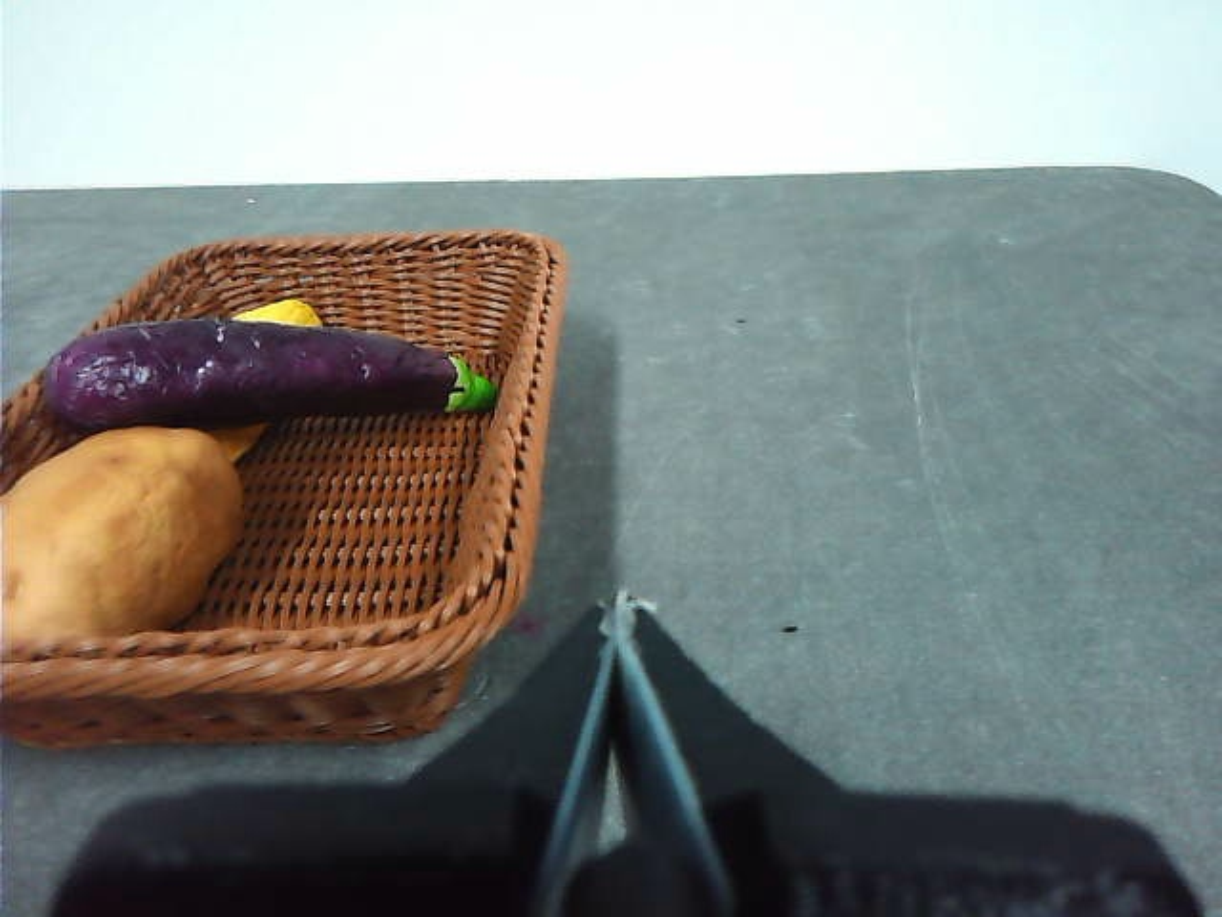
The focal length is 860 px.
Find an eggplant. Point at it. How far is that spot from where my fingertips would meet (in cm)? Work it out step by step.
Where the fingertips would meet: pixel (625, 622), depth ~ 13.4 cm
Eggplant: pixel (188, 371), depth ~ 28.8 cm
Forward = object depth - fingertip depth = 28.8 - 13.4 = 15.4 cm
Right of the fingertips ~ -14.6 cm
Down from the fingertips ~ -5.4 cm
Total distance = sqrt(forward**2 + right**2 + down**2) = sqrt(15.4**2 + (-14.6)**2 + (-5.4)**2) = 21.9 cm
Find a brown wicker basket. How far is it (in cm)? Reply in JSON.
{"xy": [379, 564], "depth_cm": 30.6}
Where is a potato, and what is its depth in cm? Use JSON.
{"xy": [121, 526], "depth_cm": 24.6}
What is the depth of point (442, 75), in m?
0.66
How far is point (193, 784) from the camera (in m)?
0.25
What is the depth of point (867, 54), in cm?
64.9
